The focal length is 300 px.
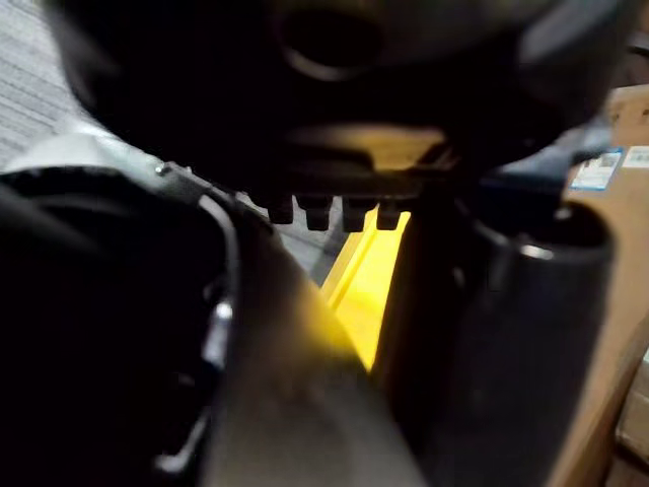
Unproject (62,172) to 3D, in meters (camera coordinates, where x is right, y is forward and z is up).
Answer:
(-0.057, 0.062, 0.018)

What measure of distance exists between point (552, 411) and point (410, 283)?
0.033m

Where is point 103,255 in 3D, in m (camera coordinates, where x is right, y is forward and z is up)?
(-0.047, 0.061, 0.001)

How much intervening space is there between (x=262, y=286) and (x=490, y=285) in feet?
0.144

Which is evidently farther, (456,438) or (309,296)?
(309,296)

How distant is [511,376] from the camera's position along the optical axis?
5.0cm

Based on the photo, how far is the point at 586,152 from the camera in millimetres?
49

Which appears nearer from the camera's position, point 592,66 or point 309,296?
point 592,66

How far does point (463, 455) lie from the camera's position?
5.8cm

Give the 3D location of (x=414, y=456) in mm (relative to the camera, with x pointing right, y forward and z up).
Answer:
(16, 64, -42)

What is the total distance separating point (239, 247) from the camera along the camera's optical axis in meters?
0.068

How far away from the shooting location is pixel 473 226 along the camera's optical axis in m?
0.051

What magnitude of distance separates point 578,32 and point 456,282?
37mm

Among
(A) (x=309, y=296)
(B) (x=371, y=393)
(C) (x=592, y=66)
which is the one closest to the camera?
(C) (x=592, y=66)

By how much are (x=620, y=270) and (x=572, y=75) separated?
0.433 m

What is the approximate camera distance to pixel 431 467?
63mm

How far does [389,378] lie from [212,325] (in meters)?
0.041

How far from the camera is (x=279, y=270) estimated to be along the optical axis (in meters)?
0.076

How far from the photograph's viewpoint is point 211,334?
0.233 ft

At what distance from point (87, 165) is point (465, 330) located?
0.083m

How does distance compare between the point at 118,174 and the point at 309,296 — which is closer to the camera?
the point at 118,174

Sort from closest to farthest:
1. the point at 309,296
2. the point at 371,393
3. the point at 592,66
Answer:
1. the point at 592,66
2. the point at 371,393
3. the point at 309,296

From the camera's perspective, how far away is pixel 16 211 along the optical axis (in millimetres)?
52
